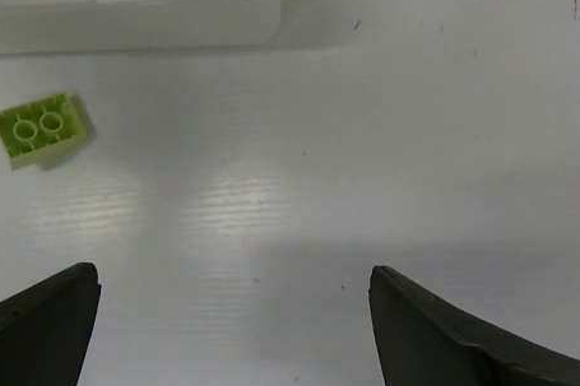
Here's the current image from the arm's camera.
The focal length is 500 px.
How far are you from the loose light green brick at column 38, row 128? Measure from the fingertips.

About 214 mm

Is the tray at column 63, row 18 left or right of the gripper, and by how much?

Left 87 mm

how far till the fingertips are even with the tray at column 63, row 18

About 146 mm

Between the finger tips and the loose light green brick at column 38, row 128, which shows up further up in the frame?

The loose light green brick at column 38, row 128

